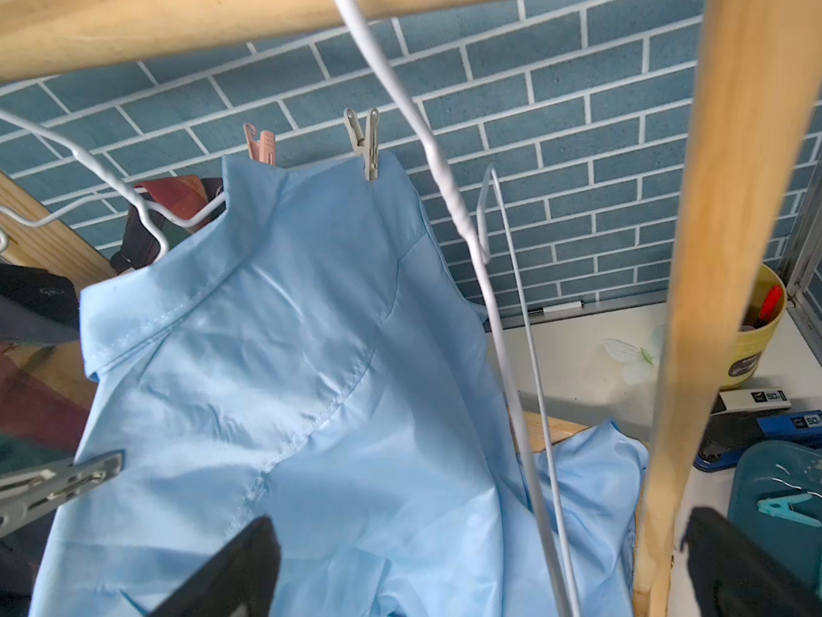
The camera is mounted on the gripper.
<question>For alignment with the light blue shirt at (298, 394), is a rightward move of the end effector required?
(a) No (b) Yes</question>
<answer>a</answer>
<question>Is the gripper currently to the right of the grey-white clothespin at (19, 497), so that it must move left?
(a) No (b) Yes</question>
<answer>b</answer>
<question>Looking down the gripper's axis, how far ahead of the tips is the light blue shirt at (298, 394)?
(a) 0.161 m (b) 0.035 m (c) 0.016 m (d) 0.075 m</question>
<answer>a</answer>
<question>What forward advance puts the fingertips level with the grey-white clothespin at (19, 497)?
(a) 0.039 m (b) 0.060 m (c) 0.017 m (d) 0.026 m</question>
<answer>b</answer>
